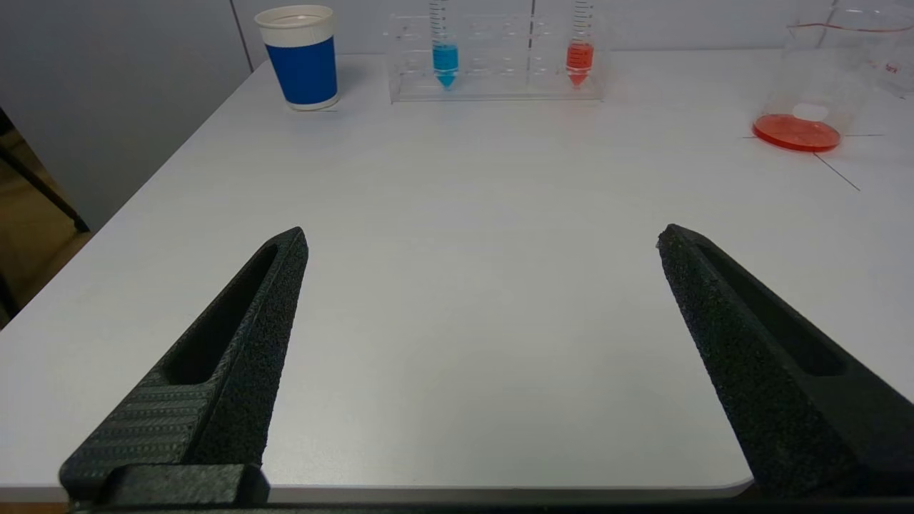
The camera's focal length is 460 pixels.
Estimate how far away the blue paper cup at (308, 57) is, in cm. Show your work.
Real span ≈ 6.6 cm
Opposite edges: (271, 59), (334, 56)
Span in pixels = √((334 - 271)² + (59 - 56)²) = 63 px
Distance = focal length · real span / span in pixels = 460 · 6.6 / 63 = 48.2 cm
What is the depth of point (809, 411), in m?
0.070
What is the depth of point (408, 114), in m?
0.501
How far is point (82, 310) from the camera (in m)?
0.296
